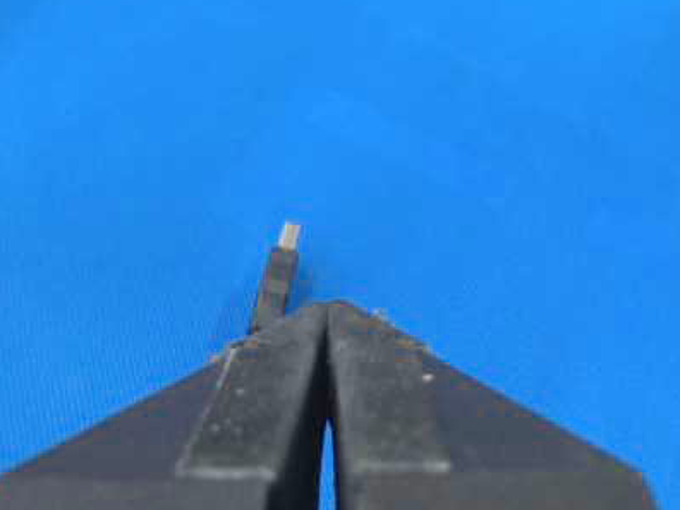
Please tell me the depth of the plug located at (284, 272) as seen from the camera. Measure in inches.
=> About 11.2 in from the camera.
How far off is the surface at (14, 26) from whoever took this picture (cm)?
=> The depth is 33.7 cm.
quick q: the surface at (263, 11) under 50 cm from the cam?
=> yes
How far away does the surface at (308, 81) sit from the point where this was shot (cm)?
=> Estimated at 34.8 cm.
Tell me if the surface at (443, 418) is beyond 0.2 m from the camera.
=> no
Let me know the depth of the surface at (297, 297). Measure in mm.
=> Close to 289 mm.
